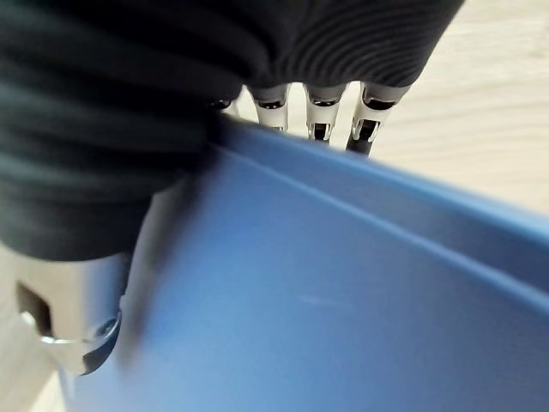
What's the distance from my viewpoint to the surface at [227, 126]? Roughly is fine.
about 79 millimeters
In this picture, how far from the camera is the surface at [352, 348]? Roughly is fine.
about 65 millimeters
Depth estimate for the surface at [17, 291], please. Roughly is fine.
about 87 millimeters
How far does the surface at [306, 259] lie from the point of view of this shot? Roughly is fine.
about 65 millimeters
